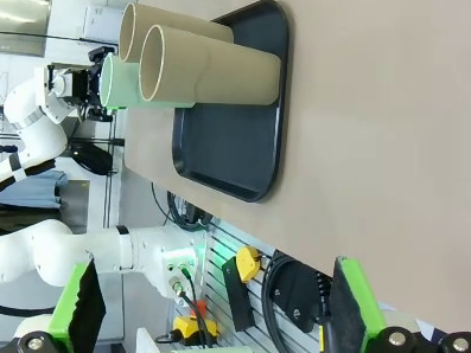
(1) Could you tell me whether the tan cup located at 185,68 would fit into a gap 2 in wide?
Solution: No
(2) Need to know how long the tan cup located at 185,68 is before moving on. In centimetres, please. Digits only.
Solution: 16.8
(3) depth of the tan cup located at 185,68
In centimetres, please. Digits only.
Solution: 44.4
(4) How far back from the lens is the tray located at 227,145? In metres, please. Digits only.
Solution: 0.634
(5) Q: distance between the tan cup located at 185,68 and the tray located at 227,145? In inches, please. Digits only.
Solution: 8.3
